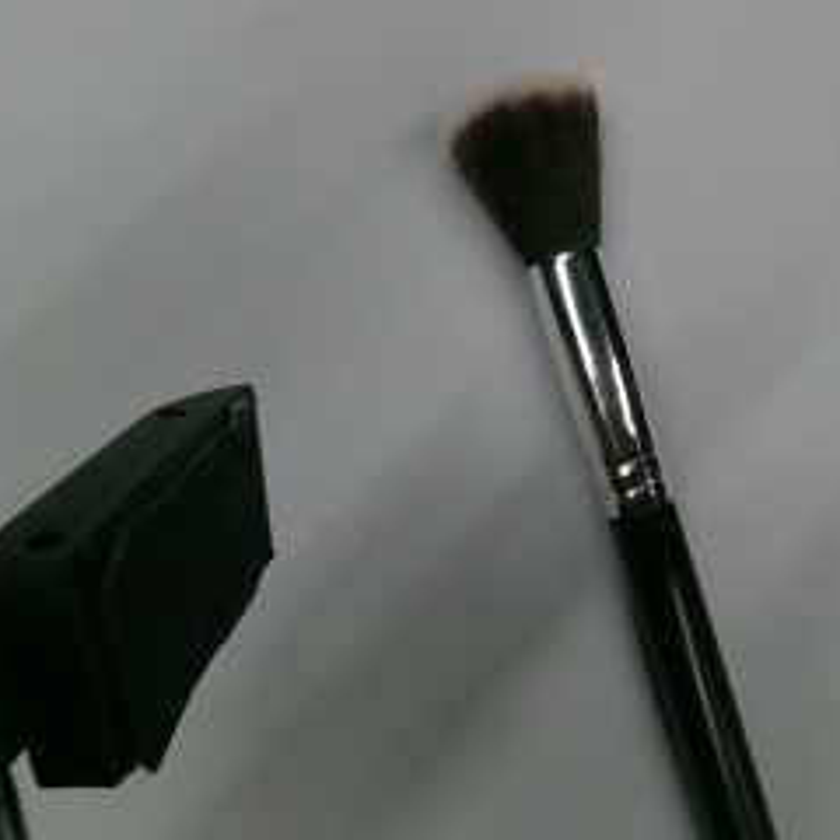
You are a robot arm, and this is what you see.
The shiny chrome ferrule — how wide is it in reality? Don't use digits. one centimetre
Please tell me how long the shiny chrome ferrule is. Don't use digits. five centimetres
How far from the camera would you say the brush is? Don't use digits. thirteen centimetres
